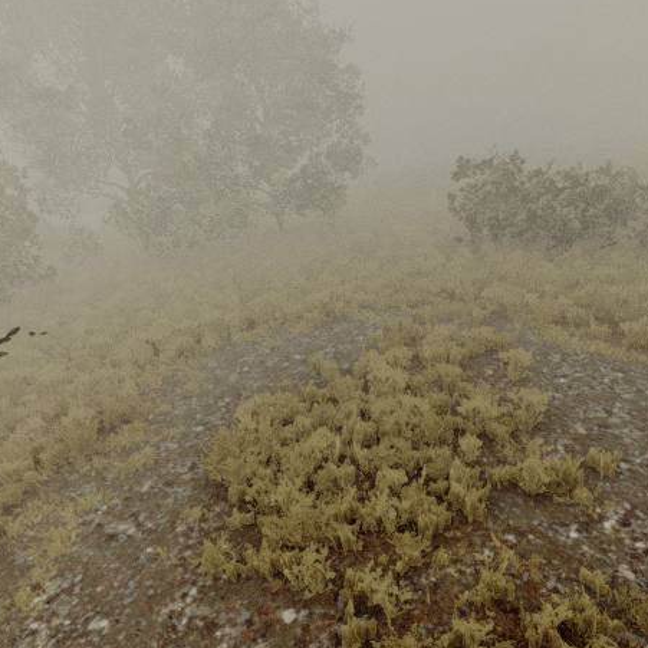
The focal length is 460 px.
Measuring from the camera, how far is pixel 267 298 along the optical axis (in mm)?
15071

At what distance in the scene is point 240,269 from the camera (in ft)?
65.6

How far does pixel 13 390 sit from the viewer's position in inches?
441

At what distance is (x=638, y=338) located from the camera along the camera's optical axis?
377 inches

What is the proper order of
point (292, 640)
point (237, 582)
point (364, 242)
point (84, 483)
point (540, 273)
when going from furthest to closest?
point (364, 242), point (540, 273), point (84, 483), point (237, 582), point (292, 640)

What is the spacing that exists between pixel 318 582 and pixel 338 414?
11.2 feet

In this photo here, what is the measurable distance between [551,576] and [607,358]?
5.94m

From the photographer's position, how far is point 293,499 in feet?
20.6

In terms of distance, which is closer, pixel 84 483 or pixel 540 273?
pixel 84 483

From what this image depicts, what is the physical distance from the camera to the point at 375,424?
7559 mm

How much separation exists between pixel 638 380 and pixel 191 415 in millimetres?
8640

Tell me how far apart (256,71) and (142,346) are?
59.8ft

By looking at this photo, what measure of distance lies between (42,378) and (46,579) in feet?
20.3

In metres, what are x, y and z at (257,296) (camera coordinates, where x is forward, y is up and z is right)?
(15.21, 0.81, -2.14)

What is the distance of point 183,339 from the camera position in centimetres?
1242

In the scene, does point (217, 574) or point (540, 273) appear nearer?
point (217, 574)

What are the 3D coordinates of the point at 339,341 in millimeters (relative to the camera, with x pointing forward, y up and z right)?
(12018, -502, 420)

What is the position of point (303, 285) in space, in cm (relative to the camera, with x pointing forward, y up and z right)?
(1587, 124, -67)

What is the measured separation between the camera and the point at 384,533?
566 cm

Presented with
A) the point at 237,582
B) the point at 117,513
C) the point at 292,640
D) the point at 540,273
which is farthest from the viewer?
the point at 540,273

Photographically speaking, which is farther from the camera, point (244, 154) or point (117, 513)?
point (244, 154)

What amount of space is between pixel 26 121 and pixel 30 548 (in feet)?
69.4
